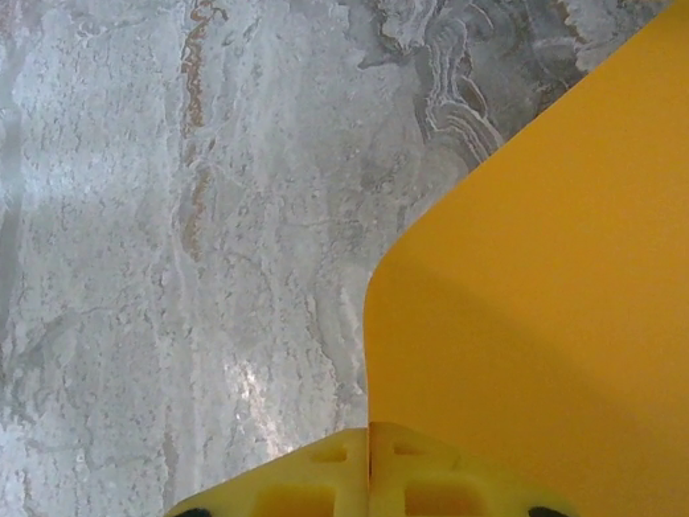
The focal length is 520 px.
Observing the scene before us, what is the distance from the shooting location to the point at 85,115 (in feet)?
0.751

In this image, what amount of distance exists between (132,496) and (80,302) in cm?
7.5

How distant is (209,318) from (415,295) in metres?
0.073

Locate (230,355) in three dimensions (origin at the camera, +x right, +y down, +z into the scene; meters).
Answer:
(-0.036, 0.031, 0.167)

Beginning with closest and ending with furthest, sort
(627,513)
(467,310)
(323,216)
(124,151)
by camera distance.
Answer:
(627,513) < (467,310) < (323,216) < (124,151)

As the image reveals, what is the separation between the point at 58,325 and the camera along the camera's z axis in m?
0.199

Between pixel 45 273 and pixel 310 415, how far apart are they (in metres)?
0.130

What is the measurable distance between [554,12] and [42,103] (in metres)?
0.222

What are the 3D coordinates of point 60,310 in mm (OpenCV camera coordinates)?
(-109, 20, 201)

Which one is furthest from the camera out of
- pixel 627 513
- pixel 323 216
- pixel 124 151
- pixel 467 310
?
pixel 124 151

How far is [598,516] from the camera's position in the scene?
110 millimetres

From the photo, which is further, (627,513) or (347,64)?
(347,64)

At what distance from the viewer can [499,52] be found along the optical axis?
16.2 centimetres

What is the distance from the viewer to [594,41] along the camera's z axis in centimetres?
15.1

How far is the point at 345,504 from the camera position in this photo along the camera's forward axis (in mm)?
65

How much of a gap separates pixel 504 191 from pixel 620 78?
0.043 meters

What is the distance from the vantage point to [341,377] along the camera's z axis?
0.496 feet

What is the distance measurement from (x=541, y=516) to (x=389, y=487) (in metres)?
0.019

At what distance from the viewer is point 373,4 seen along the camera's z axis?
0.187m

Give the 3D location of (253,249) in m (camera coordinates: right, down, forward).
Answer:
(-0.031, -0.003, 0.176)

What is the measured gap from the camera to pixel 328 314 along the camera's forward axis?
0.520 ft

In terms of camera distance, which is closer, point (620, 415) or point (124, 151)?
point (620, 415)

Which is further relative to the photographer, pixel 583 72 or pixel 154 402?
pixel 154 402
